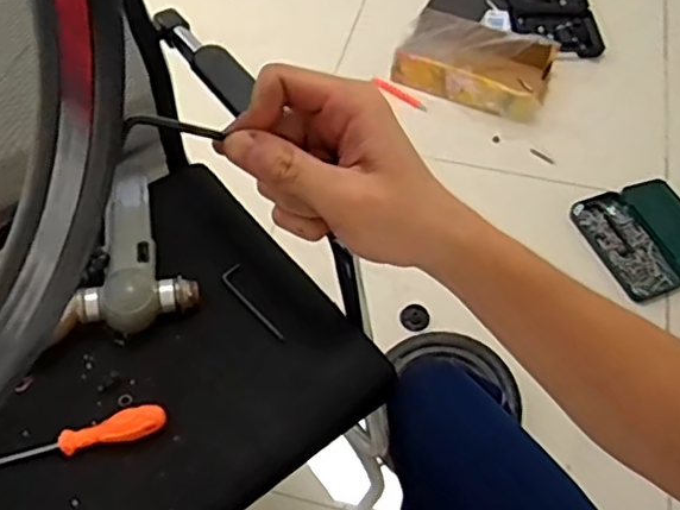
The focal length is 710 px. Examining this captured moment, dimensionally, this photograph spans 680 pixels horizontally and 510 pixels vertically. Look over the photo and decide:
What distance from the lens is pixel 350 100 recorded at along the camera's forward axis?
1.035 feet

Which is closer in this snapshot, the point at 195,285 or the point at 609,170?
the point at 195,285

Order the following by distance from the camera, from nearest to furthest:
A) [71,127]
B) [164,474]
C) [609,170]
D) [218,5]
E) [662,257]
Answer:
[71,127]
[164,474]
[662,257]
[609,170]
[218,5]

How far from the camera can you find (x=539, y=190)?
147.7cm

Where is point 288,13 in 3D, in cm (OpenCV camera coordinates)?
(-14.8, -69.2, 202.6)

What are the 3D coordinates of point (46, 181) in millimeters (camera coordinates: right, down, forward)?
(-118, -30, 286)

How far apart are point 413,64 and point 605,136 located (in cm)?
46.4

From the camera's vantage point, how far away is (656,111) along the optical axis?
1.61 m

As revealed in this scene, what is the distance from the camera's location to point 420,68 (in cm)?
164.9

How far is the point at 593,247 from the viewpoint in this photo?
1411 millimetres

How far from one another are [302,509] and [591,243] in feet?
2.51

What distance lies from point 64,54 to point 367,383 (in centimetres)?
57.4

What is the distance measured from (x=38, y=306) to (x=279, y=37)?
6.205 ft

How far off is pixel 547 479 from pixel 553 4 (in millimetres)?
1521

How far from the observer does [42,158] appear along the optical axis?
28.0 centimetres

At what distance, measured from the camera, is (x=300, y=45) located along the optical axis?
6.829 ft

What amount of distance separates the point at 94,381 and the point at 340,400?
10.79 inches

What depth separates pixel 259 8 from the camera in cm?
203.5

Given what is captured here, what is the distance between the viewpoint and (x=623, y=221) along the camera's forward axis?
1433 mm

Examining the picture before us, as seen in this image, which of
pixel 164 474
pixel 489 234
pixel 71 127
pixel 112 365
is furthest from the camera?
pixel 112 365

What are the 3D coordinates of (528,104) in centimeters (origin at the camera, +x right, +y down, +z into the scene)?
(42.2, -33.9, 158.0)

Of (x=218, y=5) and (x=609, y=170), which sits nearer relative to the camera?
(x=609, y=170)

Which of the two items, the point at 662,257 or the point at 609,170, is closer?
the point at 662,257
